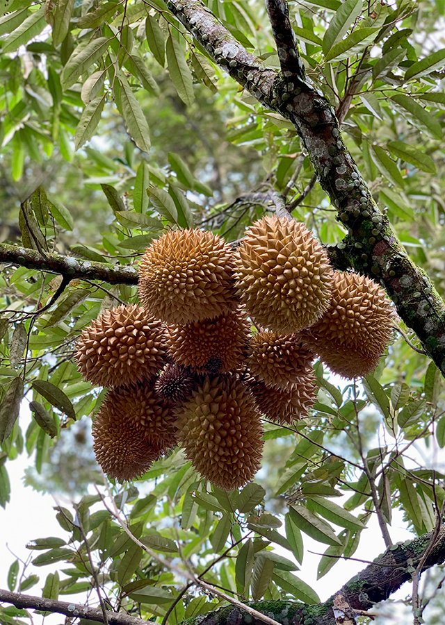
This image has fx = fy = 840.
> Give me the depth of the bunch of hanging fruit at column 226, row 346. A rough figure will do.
Maybe 122 centimetres.
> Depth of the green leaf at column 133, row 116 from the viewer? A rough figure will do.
It's about 151 centimetres away.
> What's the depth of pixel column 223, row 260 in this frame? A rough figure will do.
Around 120 centimetres.
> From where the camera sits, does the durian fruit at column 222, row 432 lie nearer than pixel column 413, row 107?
Yes
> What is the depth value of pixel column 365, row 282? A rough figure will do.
It's about 120 centimetres away.
